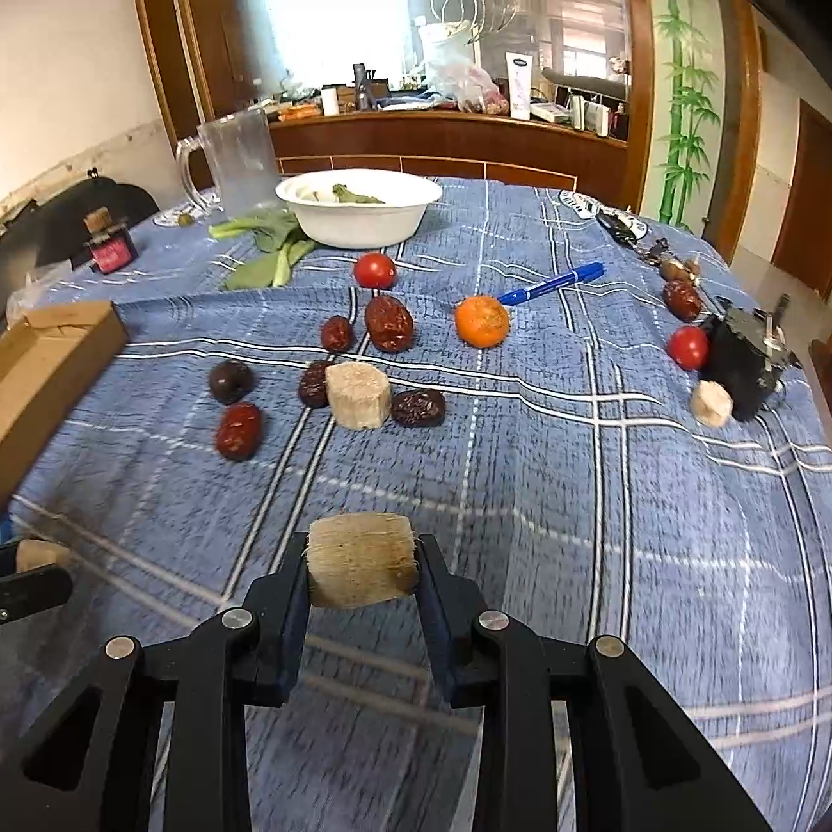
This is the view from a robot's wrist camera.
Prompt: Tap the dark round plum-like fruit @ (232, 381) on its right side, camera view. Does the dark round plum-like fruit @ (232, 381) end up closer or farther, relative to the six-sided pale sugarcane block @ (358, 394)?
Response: farther

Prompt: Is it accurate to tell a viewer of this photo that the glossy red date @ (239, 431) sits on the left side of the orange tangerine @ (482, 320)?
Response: yes

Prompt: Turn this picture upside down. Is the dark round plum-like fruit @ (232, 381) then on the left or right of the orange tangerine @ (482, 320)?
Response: right

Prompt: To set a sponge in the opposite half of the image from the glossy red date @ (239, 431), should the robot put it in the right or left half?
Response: right

